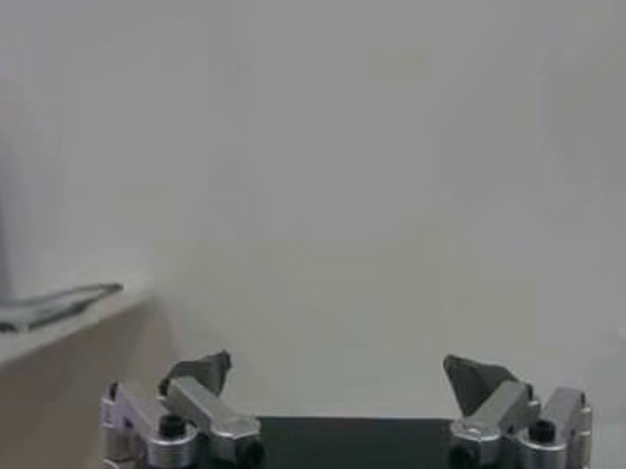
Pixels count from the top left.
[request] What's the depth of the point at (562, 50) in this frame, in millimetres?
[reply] 621 mm
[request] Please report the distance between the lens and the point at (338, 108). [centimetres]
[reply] 66.4 cm
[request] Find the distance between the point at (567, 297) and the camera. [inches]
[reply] 25.1 in
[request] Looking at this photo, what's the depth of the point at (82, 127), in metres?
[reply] 0.717 m
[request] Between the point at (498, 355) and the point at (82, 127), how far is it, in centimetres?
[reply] 58.6 cm
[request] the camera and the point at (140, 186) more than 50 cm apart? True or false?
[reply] true
